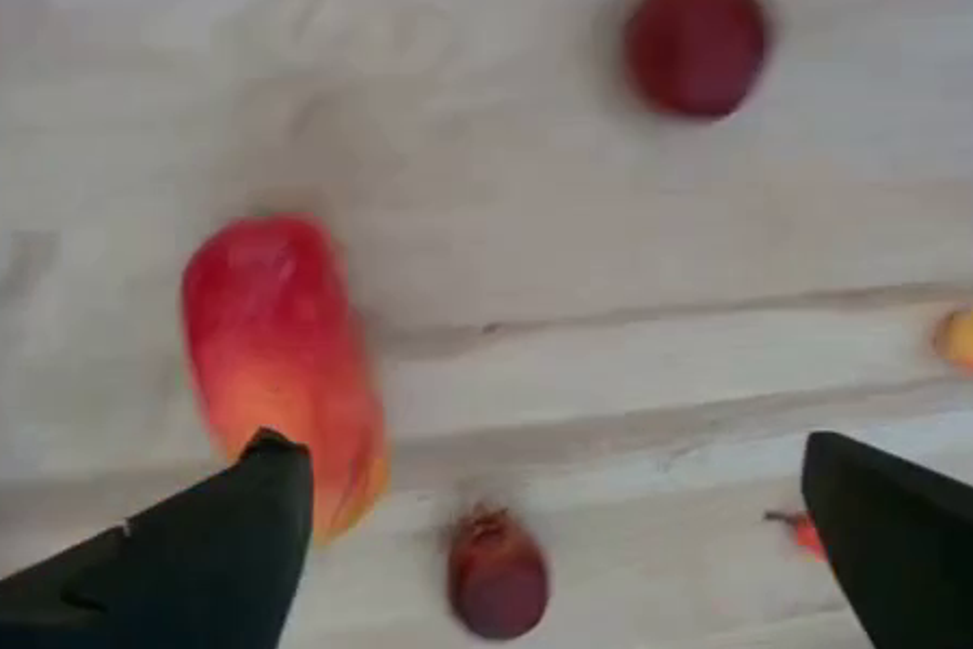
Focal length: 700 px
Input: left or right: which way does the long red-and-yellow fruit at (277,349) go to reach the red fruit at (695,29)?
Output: Right
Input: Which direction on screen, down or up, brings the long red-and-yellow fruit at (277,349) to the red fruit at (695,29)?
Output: Up
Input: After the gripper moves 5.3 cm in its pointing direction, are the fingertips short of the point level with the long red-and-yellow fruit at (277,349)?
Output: Yes
